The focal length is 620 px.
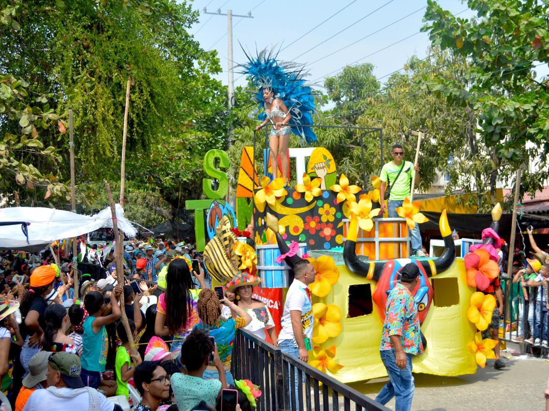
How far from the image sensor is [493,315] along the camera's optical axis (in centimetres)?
1005

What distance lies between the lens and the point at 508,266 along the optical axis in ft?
43.8

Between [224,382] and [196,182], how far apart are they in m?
27.4

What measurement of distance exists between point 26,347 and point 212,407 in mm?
2758

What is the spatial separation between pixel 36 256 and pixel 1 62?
37.6 feet

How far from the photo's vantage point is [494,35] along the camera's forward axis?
1130 centimetres

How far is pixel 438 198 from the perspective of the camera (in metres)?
19.8

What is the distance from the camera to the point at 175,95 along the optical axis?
16.1 metres

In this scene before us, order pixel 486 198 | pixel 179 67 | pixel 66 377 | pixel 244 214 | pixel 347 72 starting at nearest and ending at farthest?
pixel 66 377 → pixel 244 214 → pixel 486 198 → pixel 179 67 → pixel 347 72

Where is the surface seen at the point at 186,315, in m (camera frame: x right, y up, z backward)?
(-0.79, -0.99, -5.53)

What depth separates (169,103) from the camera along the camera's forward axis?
15.2 m

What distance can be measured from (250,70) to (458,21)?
150 inches

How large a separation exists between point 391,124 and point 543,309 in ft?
35.5

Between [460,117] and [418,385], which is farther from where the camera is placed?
[460,117]

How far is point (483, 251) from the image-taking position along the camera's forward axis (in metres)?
9.11

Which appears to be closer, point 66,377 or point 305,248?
point 66,377

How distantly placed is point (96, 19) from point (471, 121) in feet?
36.9

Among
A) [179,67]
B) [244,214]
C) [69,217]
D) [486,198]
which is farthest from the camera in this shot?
[179,67]

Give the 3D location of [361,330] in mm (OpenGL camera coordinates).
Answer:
(1199, -1728, -8570)

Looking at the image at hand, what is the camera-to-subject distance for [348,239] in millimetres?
8428

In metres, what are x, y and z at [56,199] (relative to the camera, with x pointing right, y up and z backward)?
(-7.27, 0.21, -20.61)

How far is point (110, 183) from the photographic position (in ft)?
72.6

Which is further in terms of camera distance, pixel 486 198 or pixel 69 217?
pixel 486 198
